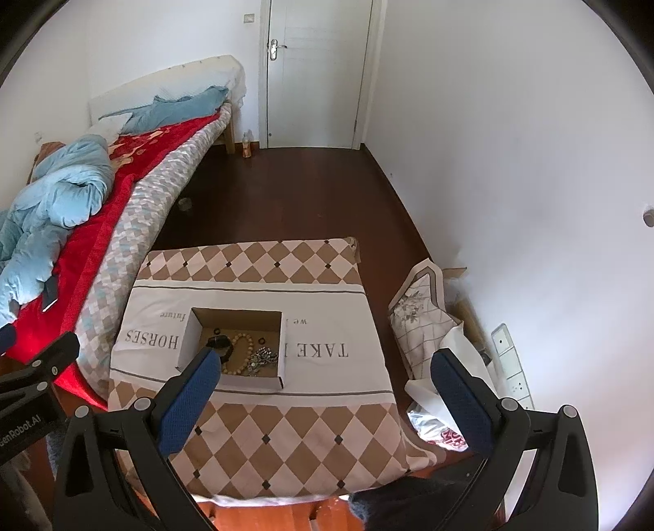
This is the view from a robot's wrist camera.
The depth offset of pixel (x=380, y=442) relative to pixel (x=464, y=385) is 0.28 metres.
The depth offset of pixel (x=276, y=236) relative to pixel (x=377, y=471) is 1.01 metres.
The depth offset of pixel (x=302, y=100) relative to pixel (x=386, y=300) is 0.63 metres.
Measured from the camera, pixel (x=167, y=349) is 0.42 metres away.
